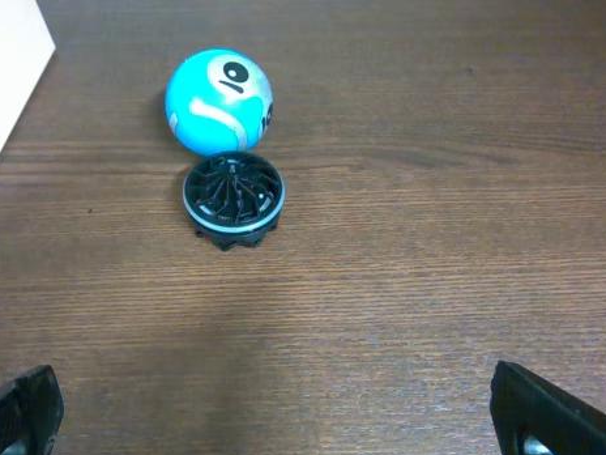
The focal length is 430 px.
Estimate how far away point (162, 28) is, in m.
0.34
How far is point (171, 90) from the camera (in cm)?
22.6
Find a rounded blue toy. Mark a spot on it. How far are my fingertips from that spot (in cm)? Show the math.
Where the fingertips would meet: at (263, 389), depth ≈ 9.5 cm
Rounded blue toy: at (220, 97), depth ≈ 21.5 cm
Forward = object depth - fingertip depth = 21.5 - 9.5 = 12.0 cm
Right of the fingertips ≈ -2.2 cm
Down from the fingertips ≈ -10.4 cm
Distance = √(forward² + right² + down²) = √(12.0² + (-2.2)² + (-10.4)²) = 16.0 cm
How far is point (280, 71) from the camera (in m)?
0.31
